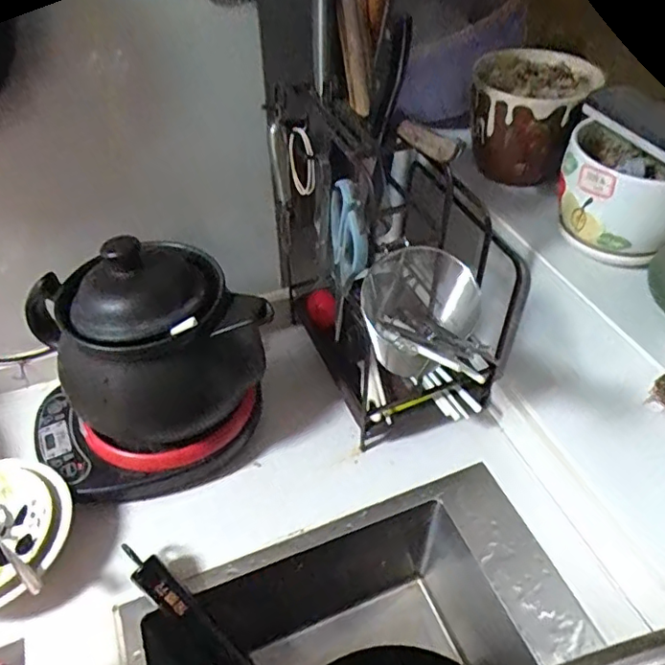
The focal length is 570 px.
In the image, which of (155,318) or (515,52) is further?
(515,52)

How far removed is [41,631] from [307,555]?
0.274 m

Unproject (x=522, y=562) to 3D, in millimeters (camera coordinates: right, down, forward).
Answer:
(202, 245, 610)

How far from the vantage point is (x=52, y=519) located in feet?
1.982

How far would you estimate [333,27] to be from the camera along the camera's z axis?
0.511 m

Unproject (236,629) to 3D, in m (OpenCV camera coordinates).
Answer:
(-0.113, 0.347, 0.671)

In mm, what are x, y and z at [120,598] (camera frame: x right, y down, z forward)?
(-218, 273, 588)

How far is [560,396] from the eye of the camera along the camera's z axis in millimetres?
687

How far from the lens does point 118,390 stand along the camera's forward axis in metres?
0.588

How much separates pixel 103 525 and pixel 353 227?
42.6cm

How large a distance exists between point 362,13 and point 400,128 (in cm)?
9.9

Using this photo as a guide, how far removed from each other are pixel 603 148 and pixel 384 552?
0.521 m

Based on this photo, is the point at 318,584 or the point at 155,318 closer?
the point at 155,318

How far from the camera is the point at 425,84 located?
77.1cm

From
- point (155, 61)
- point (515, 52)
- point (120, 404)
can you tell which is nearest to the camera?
point (155, 61)

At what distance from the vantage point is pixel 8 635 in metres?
0.561

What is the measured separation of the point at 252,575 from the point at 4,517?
275mm

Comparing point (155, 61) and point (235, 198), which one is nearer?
point (155, 61)

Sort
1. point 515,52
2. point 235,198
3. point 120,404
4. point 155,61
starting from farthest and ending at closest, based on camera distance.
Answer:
point 235,198 → point 515,52 → point 120,404 → point 155,61

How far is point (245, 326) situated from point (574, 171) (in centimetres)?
35.1

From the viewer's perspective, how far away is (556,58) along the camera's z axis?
2.197 ft

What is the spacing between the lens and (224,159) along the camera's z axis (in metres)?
0.959

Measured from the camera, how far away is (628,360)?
62.5cm
